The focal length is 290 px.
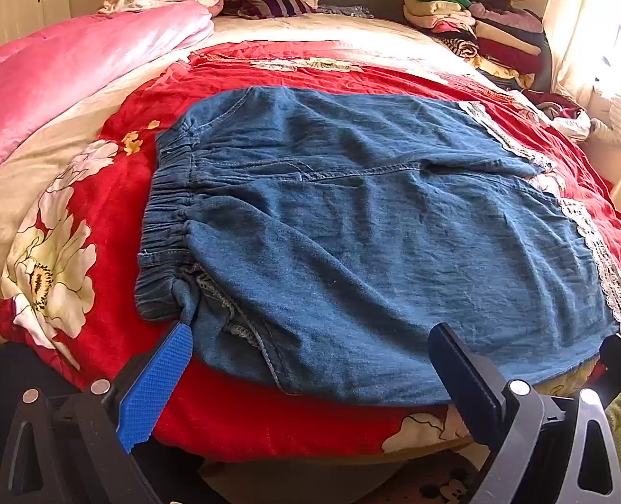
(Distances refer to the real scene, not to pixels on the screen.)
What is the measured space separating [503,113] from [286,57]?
1.474ft

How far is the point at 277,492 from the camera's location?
0.356 m

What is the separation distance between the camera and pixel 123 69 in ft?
1.570

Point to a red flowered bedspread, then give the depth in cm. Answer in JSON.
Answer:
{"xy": [120, 189], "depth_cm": 21.1}

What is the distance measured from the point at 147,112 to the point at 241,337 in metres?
0.327

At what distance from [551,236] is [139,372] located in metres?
0.344

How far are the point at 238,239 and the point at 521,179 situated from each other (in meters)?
0.318

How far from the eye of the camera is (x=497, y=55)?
46.81 inches

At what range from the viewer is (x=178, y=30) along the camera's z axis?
572 mm

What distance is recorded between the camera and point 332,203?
0.700 feet

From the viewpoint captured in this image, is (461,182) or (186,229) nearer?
(186,229)

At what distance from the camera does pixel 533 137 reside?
391 millimetres

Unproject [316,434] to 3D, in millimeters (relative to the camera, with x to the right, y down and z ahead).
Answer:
(4, 109, 150)

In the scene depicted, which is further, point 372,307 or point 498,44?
point 498,44

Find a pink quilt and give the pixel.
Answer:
(44, 75)

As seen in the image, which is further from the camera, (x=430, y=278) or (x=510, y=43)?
(x=510, y=43)

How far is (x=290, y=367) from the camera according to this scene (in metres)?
0.142

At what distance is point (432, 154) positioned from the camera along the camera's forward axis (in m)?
0.243

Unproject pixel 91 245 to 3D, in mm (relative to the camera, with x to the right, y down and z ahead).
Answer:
(-168, -4, 177)
